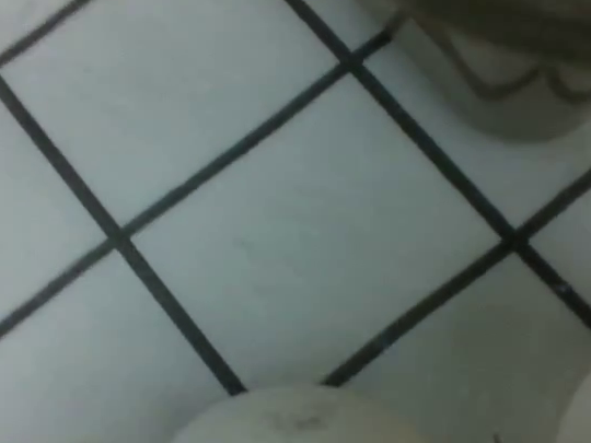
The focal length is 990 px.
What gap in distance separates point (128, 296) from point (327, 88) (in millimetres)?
47

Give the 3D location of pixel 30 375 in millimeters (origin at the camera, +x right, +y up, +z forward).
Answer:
(-40, -23, 148)

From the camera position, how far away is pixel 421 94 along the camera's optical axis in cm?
15.9

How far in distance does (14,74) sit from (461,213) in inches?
3.08

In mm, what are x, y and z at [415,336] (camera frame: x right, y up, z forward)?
(18, -17, 144)

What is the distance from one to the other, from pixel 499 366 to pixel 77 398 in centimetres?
6.2

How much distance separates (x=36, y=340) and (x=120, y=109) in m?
0.041

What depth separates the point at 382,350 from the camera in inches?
5.66

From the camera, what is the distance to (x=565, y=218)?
0.488ft

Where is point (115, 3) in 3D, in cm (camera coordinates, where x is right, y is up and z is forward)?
(-3.1, 3.7, 17.2)

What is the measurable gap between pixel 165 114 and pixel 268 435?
0.074 meters

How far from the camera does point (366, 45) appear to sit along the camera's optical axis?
164mm

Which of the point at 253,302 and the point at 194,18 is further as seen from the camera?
the point at 194,18

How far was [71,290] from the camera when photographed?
0.152 meters

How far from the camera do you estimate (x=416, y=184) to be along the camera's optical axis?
154 millimetres

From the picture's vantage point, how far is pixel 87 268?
0.504 ft

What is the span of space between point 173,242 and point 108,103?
28mm

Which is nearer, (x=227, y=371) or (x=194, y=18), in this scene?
(x=227, y=371)

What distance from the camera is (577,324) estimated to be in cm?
14.2

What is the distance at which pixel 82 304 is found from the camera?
0.151m

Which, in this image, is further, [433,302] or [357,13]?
[357,13]
